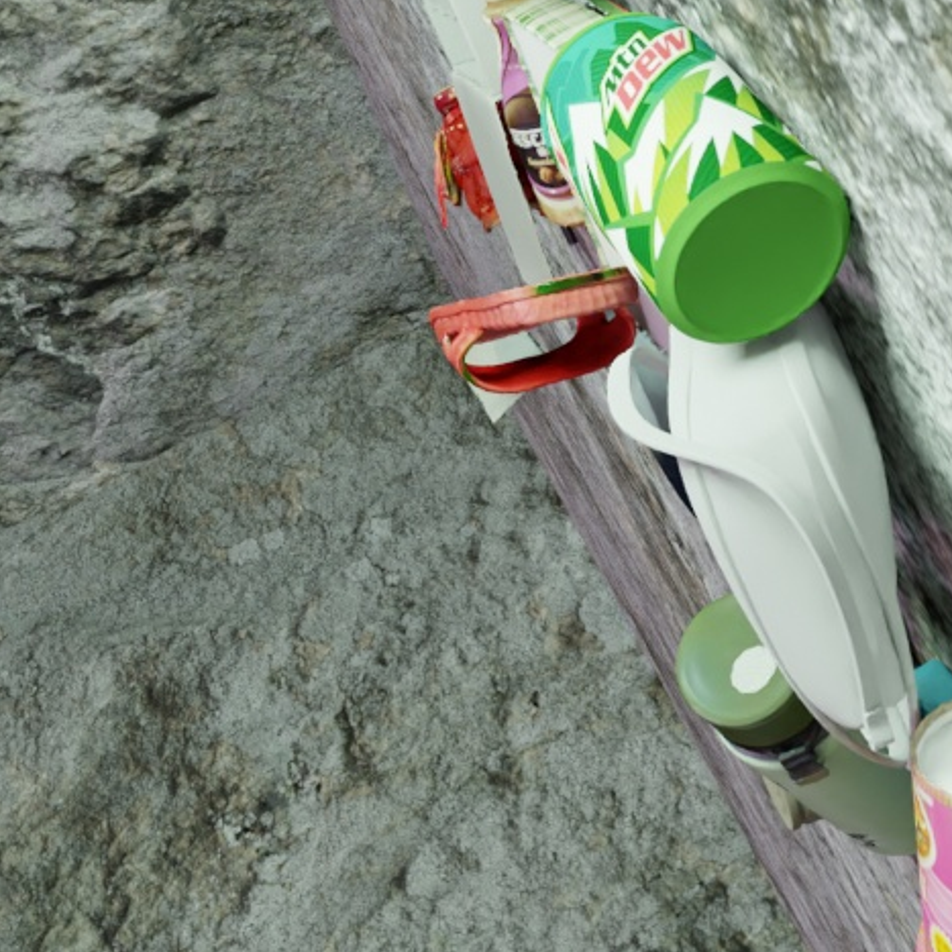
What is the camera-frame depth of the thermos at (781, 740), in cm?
92.9
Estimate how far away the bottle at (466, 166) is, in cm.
136.2
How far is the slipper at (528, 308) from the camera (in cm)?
104.0
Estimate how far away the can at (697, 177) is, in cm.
75.9
